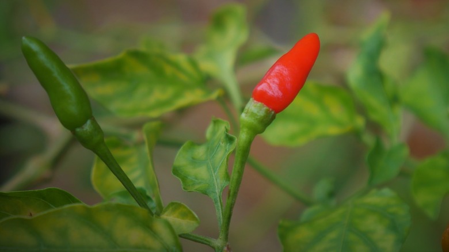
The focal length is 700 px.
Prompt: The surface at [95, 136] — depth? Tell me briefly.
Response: It's 180 mm away.

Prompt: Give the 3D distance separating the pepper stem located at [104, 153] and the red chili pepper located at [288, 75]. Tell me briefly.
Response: Best guess: 52 mm.

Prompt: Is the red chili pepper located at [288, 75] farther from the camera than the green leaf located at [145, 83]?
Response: No

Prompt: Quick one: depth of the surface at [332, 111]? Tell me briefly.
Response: About 246 mm.

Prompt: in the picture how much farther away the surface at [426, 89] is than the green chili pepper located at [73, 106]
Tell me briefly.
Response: The surface at [426, 89] sits 78 mm further back.

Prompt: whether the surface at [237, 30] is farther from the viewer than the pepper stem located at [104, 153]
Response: Yes

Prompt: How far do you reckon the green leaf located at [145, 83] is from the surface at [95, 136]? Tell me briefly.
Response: Roughly 59 mm in a straight line.

